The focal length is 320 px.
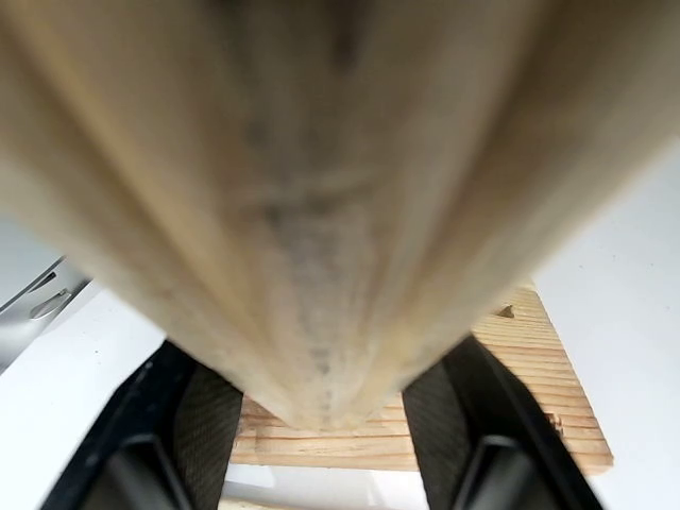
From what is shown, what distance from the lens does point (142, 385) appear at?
0.062 m

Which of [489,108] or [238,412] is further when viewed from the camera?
[238,412]

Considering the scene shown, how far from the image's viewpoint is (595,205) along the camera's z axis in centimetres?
5.2

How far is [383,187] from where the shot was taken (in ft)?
0.140

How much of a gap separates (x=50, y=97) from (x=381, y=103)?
0.121ft

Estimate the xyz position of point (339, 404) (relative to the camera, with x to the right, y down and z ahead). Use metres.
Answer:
(0.001, 0.032, 0.078)

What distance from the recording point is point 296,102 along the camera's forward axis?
1.43 inches

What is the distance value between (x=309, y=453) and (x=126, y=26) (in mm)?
136

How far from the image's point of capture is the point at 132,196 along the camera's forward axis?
0.143 feet

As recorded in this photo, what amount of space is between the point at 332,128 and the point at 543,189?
0.102 ft

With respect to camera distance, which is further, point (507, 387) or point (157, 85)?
point (507, 387)

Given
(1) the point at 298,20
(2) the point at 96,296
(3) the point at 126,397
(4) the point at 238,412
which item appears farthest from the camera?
(2) the point at 96,296

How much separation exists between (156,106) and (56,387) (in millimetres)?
207

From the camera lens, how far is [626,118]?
0.130 feet

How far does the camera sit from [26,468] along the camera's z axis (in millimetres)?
150

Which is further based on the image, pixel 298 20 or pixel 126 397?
pixel 126 397

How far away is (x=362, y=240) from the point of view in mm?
47

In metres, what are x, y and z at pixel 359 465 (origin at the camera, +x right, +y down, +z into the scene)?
(0.010, 0.075, 0.125)

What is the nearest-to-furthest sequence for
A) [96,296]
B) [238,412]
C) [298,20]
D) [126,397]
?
[298,20] → [126,397] → [238,412] → [96,296]

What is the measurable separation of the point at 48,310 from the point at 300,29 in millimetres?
248

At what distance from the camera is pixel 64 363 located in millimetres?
183

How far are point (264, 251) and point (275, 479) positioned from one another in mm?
156

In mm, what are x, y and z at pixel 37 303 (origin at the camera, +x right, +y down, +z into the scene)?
(-186, 19, 200)
